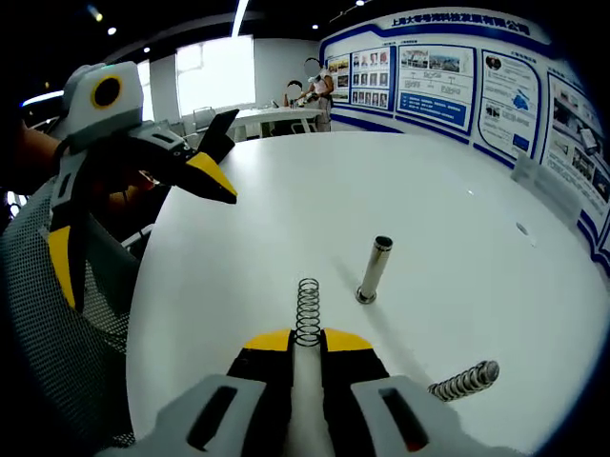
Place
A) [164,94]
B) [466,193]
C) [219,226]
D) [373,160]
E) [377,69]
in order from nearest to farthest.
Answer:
1. [219,226]
2. [466,193]
3. [373,160]
4. [377,69]
5. [164,94]

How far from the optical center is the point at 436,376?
3.63 inches

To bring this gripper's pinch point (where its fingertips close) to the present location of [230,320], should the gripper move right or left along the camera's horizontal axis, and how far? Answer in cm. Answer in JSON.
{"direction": "left", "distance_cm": 6.3}

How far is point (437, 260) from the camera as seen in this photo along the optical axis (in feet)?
0.59

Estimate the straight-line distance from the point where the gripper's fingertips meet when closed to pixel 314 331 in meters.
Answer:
0.007

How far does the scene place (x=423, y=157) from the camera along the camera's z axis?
0.49 m

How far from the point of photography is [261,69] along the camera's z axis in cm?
306.9

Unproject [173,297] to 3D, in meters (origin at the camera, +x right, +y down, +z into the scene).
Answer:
(-0.120, 0.056, 0.144)

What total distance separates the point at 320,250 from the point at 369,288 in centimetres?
6.8

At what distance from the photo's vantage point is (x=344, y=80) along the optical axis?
2.93 metres

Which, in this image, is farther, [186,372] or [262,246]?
[262,246]

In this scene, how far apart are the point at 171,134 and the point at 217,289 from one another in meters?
0.14

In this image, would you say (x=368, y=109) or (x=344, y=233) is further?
(x=368, y=109)

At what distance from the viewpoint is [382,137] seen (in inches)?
26.38

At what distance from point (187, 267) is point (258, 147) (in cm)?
44.3

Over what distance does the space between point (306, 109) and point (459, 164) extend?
208.4 cm

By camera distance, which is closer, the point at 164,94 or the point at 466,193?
the point at 466,193

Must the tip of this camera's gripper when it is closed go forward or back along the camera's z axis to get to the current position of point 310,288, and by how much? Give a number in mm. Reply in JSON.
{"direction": "forward", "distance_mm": 34}

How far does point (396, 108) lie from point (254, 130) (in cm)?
281.4

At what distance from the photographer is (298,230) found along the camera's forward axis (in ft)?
0.71

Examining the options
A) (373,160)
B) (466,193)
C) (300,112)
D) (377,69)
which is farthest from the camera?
(377,69)

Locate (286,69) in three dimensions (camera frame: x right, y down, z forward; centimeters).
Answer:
(-47.8, -358.0, 323.4)

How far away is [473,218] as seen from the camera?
24.4cm

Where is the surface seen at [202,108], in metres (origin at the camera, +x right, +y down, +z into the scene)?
(-2.188, -2.634, 3.110)

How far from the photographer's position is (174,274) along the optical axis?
164 mm

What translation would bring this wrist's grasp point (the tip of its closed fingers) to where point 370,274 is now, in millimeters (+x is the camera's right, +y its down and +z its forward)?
(38, -35, 5)

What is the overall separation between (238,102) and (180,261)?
14.659ft
